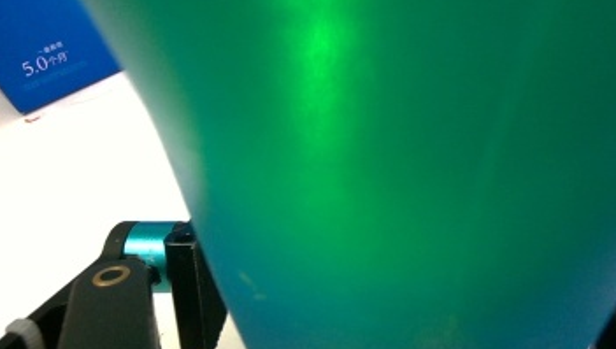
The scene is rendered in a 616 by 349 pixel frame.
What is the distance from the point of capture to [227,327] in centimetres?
15.9

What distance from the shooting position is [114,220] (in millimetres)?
208

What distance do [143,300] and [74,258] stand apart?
0.495 feet

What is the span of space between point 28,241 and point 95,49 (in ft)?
0.577

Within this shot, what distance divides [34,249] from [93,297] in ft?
0.538

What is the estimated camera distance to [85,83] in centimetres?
31.7

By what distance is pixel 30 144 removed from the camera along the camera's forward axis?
0.883 feet

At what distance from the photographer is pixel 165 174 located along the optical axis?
23.0cm

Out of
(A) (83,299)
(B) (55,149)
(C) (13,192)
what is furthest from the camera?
(B) (55,149)

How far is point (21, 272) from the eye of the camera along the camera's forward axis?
19.0 centimetres

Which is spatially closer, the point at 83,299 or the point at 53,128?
the point at 83,299

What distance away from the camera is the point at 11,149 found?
0.267 metres

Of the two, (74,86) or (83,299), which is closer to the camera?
(83,299)

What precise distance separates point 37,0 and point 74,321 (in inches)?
11.63

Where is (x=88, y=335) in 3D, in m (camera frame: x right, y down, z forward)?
(-0.036, 0.026, 0.063)

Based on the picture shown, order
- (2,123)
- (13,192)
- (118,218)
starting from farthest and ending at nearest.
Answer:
(2,123) > (13,192) > (118,218)

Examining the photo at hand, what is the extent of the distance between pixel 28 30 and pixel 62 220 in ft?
0.514

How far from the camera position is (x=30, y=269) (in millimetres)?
191

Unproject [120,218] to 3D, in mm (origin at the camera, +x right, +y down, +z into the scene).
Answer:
(-102, 24, 208)

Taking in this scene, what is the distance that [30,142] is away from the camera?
0.887 feet

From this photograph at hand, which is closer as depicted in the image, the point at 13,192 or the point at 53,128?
the point at 13,192

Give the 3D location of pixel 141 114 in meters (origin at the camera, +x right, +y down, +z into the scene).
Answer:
(-0.122, -0.044, 0.280)

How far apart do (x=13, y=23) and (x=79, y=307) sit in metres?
0.288
